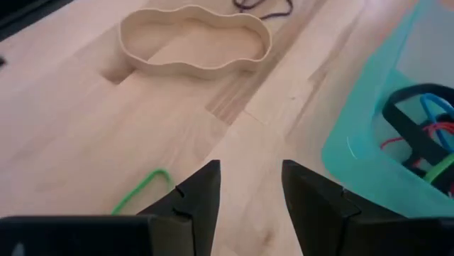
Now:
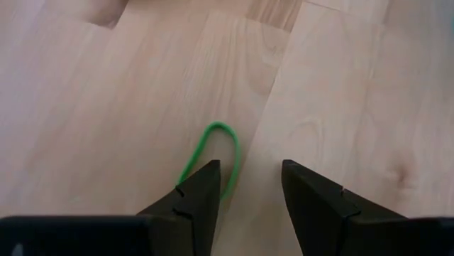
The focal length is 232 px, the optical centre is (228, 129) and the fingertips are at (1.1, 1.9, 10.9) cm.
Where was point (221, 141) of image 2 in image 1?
[158, 184]
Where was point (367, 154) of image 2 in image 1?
[252, 218]
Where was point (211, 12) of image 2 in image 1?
[184, 97]
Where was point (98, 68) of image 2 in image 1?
[94, 108]
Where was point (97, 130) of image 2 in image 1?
[76, 154]
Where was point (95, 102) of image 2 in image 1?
[82, 132]
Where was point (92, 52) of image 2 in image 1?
[95, 96]
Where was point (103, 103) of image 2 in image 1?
[88, 135]
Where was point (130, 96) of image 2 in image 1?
[110, 136]
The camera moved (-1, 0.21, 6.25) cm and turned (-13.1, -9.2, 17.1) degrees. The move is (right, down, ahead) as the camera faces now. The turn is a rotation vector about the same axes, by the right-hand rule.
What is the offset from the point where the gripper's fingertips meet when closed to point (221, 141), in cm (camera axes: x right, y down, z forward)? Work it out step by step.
Same point in image 1: (158, 184)
Lens distortion: small, but the parallax is too slight for a reliable depth
Depth by eye ≈ 11.5 cm
Right of the camera = (x - centre x) × depth / focal length = (221 - 228) × 11.5 / 232 = -0.3 cm
Down from the camera = (y - centre y) × depth / focal length = (141 - 129) × 11.5 / 232 = 0.6 cm
Offset = (right, down, depth) - fingertips = (-0.3, 0.6, 11.5) - (1.1, 1.9, 10.9) = (-1.4, -1.3, 0.6) cm
Between the fingers? maybe
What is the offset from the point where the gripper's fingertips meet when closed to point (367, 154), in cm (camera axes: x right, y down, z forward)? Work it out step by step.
Same point in image 1: (252, 218)
Lens distortion: small
Corrected for the turn = (252, 218) rotated by (13.1, 9.2, -17.1) degrees = (305, 148)
Parallax in x = 305 - 367 = -62 px
Pixels from centre = 305 - 228 = 77 px
Depth = (focal length × move right - pixels from centre × move ahead) / parallax = (232 × (-1) - 77 × 6.25) / (-62) = (-232 - 481.25) / (-62) = -713.25 / (-62) = 11.5 cm
Right of the camera = (x - centre x) × depth / focal length = (367 - 228) × 11.5 / 232 = 6.9 cm
Down from the camera = (y - centre y) × depth / focal length = (154 - 129) × 11.5 / 232 = 1.2 cm
Offset = (right, down, depth) - fingertips = (6.9, 1.2, 11.5) - (1.1, 1.9, 10.9) = (5.8, -0.7, 0.6) cm
Between the fingers? no
